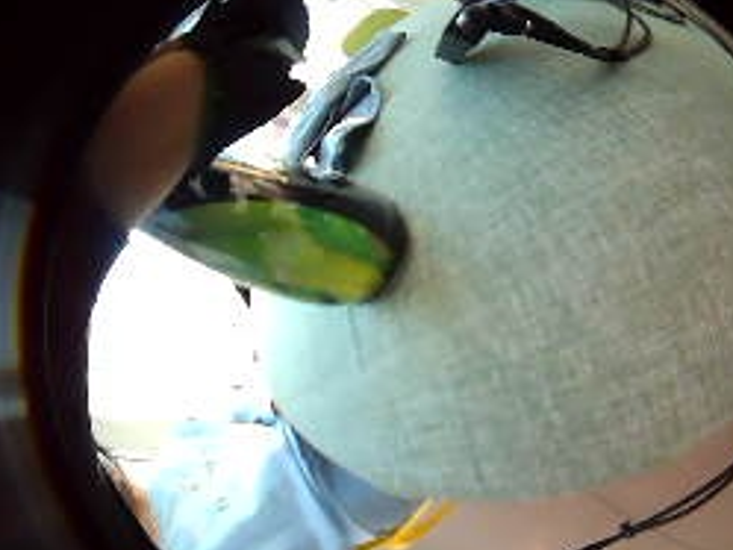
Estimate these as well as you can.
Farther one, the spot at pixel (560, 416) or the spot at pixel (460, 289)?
The spot at pixel (460, 289).
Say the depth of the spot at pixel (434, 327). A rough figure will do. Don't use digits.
Eighty-six millimetres.
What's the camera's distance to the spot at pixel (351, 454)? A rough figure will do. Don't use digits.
One hundred twelve millimetres.
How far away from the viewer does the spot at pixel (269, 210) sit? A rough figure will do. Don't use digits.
Eighty-one millimetres.
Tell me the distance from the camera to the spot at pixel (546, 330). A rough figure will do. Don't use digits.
Fifty-one millimetres.
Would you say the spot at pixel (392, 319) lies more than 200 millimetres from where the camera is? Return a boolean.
False
